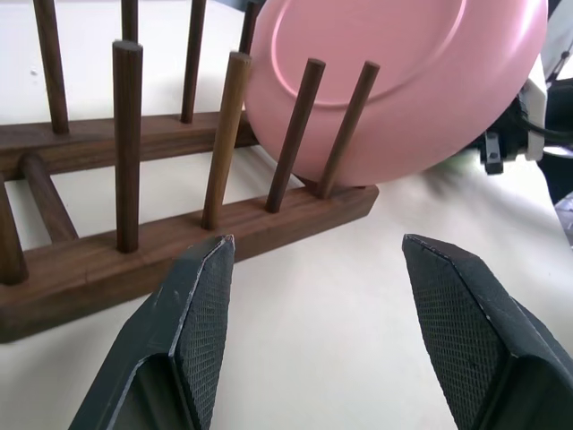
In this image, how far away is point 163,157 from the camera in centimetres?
22.9

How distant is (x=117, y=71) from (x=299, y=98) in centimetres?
7.8

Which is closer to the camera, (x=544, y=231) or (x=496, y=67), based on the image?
(x=496, y=67)

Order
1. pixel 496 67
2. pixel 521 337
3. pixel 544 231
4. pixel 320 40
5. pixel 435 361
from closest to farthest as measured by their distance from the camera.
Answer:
pixel 521 337 → pixel 435 361 → pixel 496 67 → pixel 320 40 → pixel 544 231

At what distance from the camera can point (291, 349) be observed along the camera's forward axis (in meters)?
0.147

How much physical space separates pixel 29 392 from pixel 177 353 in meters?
0.087

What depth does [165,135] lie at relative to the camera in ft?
0.736

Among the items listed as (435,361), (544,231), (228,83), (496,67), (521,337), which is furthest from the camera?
(544,231)

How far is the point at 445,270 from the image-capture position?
0.080 metres

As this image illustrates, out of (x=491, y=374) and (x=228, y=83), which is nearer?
(x=491, y=374)

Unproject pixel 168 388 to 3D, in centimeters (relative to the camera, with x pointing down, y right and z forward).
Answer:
(3.0, -2.1, 6.2)

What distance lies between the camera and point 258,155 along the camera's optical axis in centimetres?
26.2

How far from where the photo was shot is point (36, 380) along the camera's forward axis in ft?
0.372

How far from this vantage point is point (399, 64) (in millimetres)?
189

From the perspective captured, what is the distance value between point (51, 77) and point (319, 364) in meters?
0.187

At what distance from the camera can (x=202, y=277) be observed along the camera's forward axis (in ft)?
0.248

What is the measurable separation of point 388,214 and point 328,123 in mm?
87

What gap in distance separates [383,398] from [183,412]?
101mm

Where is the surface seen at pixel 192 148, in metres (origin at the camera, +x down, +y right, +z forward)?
(-0.047, -0.064, 0.240)

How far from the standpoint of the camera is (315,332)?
0.157m

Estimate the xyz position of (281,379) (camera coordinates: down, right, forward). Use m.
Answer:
(0.062, -0.002, 0.135)

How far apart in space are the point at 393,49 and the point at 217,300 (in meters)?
0.172

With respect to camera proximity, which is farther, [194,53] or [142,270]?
[194,53]
